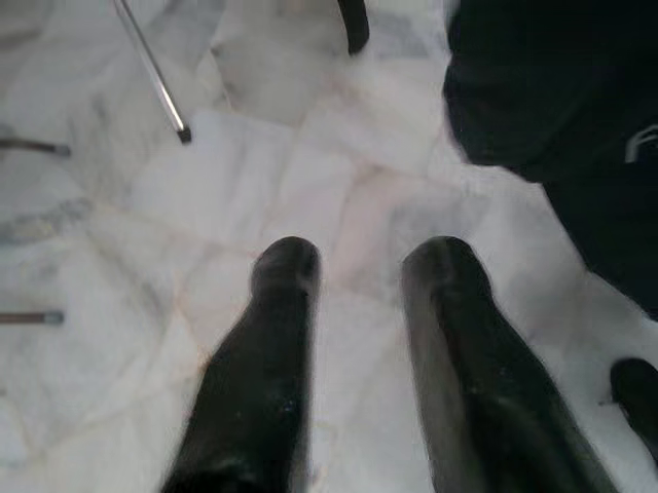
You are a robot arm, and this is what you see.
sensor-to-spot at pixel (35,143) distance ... 869 mm
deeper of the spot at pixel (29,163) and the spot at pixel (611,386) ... the spot at pixel (29,163)
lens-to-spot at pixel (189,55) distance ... 945 mm
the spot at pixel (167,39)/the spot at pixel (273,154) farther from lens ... the spot at pixel (167,39)
